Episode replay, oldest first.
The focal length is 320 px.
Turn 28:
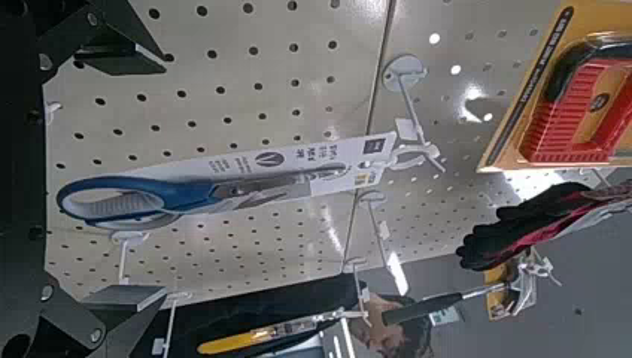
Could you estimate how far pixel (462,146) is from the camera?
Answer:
about 0.358m
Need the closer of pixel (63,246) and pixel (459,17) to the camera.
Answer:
pixel (459,17)
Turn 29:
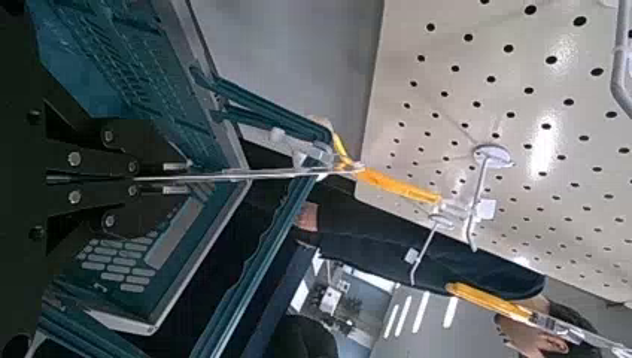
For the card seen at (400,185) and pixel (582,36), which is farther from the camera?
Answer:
the card seen at (400,185)
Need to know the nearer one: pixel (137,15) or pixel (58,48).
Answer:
pixel (137,15)
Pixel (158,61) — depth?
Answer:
about 0.265m
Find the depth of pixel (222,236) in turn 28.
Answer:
about 0.397m
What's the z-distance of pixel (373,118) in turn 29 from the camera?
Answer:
about 0.361m
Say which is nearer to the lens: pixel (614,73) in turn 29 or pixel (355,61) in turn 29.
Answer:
pixel (614,73) in turn 29
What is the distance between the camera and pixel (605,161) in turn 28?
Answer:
about 0.248m
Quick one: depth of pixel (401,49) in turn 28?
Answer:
about 0.252m
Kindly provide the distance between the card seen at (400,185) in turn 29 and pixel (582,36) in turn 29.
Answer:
about 0.168m
